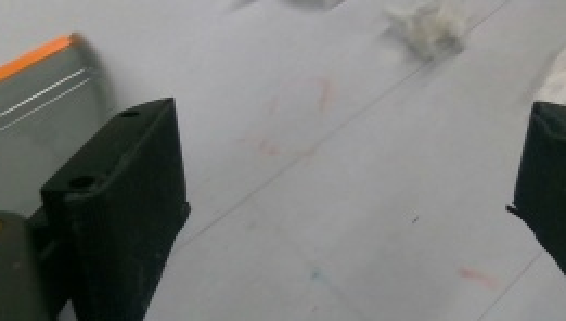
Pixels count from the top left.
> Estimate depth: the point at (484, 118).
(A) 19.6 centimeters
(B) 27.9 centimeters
A
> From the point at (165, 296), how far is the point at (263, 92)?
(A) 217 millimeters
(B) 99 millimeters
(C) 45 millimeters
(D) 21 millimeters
B
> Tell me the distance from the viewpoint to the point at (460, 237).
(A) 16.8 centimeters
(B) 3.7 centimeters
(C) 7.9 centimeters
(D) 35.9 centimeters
A
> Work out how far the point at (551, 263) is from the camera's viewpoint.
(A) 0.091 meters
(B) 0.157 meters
B
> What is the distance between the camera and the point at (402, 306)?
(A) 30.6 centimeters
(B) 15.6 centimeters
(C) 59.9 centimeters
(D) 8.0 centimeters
B
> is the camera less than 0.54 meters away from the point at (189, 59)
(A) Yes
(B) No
A
